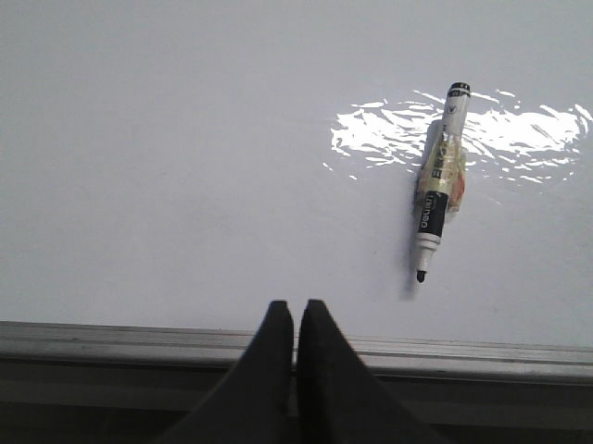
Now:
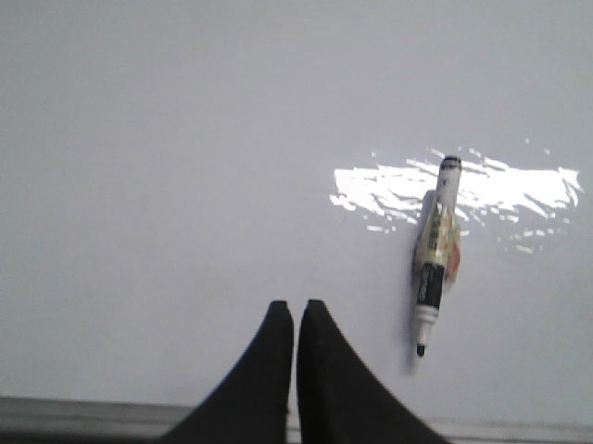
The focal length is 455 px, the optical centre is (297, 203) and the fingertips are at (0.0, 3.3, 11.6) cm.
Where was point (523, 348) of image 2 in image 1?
[525, 274]
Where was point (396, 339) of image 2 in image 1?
[395, 266]
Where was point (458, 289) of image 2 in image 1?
[461, 218]
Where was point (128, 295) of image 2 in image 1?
[123, 223]
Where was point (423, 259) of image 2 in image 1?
[426, 188]
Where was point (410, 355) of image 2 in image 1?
[409, 281]
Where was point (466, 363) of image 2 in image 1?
[466, 289]
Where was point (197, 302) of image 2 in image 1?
[194, 231]
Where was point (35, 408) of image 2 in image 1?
[32, 331]
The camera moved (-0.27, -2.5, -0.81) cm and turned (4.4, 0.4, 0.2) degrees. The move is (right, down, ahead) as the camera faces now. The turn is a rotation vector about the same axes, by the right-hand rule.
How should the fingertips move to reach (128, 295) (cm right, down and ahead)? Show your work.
In image 1: (123, 223)
Lens distortion: small
With the camera's turn undone = (123, 223) rotated by (-4.4, -0.4, -0.2) degrees = (118, 259)
Shift in y = 259 - 295 = -36 px
Pixels from centre = 259 - 203 = 56 px
Depth = (focal length * move down - pixels from centre * move ahead) / shift = (455 * (-2.5) - 56 * (-0.81)) / (-36) = (-1137.5 - (-45.36)) / (-36) = -1092.14 / (-36) = 30.3 cm
Right of the camera: about -11.1 cm
Down from the camera: about 6.1 cm
From the fingertips = (right, down, depth) - fingertips = (-11.1, 6.1, 30.3) - (0.0, 3.3, 11.6) = (-11.1, 2.8, 18.7) cm
If I closed now, would that point be between the fingertips? no
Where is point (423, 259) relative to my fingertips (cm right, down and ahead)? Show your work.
In image 1: (426, 188)
Lens distortion: small
With the camera's turn undone = (426, 188) rotated by (-4.4, -0.4, -0.2) degrees = (423, 223)
Shift in y = 223 - 259 = -36 px
Pixels from centre = 223 - 203 = 20 px
Depth = (focal length * move down - pixels from centre * move ahead) / shift = (455 * (-2.5) - 20 * (-0.81)) / (-36) = (-1137.5 - (-16.2)) / (-36) = -1121.3 / (-36) = 31.1 cm
Right of the camera = (x - centre x) * depth / focal length = (423 - 297) * 31.1 / 455 = 8.6 cm
Down from the camera = (y - centre y) * depth / focal length = (259 - 203) * 31.1 / 455 = 3.8 cm
From the fingertips = (right, down, depth) - fingertips = (8.6, 3.8, 31.1) - (0.0, 3.3, 11.6) = (8.6, 0.5, 19.5) cm
If I closed now, would that point be between the fingertips? no
